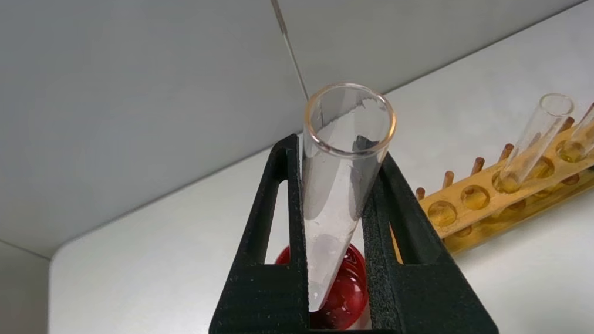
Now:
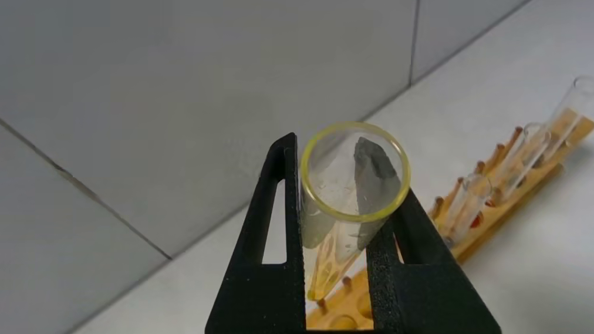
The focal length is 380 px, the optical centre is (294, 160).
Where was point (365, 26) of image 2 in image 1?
out of view
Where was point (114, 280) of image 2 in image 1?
[270, 127]
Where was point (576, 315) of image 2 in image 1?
out of view
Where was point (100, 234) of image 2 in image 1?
[276, 74]
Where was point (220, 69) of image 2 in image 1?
out of view
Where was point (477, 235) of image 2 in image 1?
out of view
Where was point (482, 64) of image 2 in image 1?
out of view
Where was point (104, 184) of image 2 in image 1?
[295, 20]
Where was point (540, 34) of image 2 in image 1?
out of view
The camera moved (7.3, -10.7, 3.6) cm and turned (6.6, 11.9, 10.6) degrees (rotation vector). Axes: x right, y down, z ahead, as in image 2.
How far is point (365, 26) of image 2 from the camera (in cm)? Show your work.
Same point in image 1: out of view, so can't triangulate
Estimated depth ≈ 41.5 cm
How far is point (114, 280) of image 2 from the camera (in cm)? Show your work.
Same point in image 1: (270, 127)
Lens distortion: small
Corrected for the turn = (270, 127) rotated by (-6.6, -11.9, -10.6) degrees = (187, 183)
Disparity in y = 183 - 280 = -97 px
Pixels from centre = 183 - 160 = 23 px
Depth = (focal length × move down - pixels from centre × move ahead) / disparity = (380 × (-10.7) - 23 × 3.6) / (-97) = (-4066 - 82.8) / (-97) = -4148.8 / (-97) = 42.8 cm
